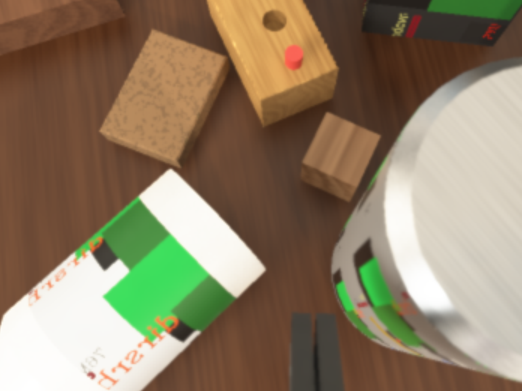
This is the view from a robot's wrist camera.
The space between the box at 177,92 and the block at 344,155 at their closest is 5.1 centimeters.
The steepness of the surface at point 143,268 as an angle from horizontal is 3°.
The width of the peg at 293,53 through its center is 0.7 centimeters.
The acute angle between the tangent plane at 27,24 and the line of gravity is 1°.
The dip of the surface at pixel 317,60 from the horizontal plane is 0°.
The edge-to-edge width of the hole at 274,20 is 1.0 centimeters.
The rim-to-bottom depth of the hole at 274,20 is 0.8 centimeters.
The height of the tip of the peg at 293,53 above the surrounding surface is 0.7 centimeters.
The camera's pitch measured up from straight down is 15°.
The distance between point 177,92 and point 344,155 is 8.0 centimeters.
